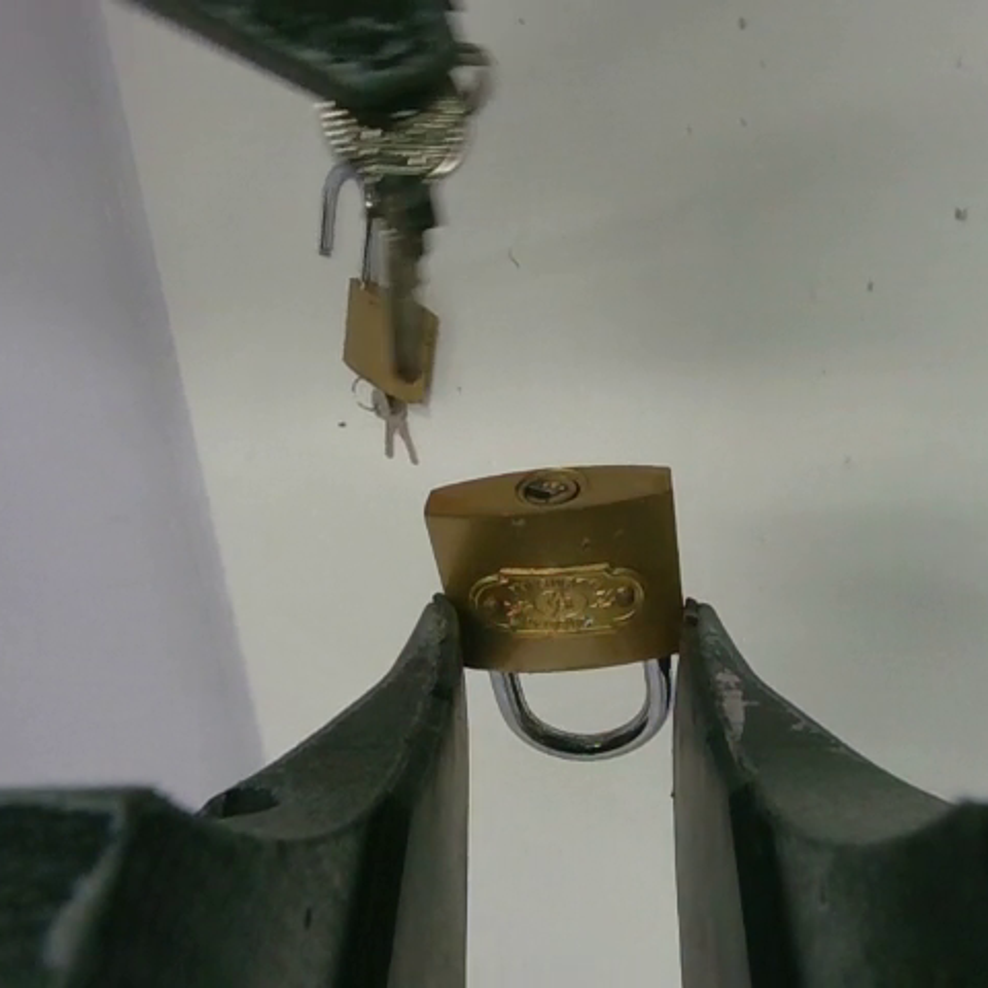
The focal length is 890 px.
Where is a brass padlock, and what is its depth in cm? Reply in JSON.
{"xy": [556, 556], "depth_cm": 12.8}
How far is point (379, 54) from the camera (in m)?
0.084
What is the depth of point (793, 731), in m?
0.090
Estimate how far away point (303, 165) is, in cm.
52.7
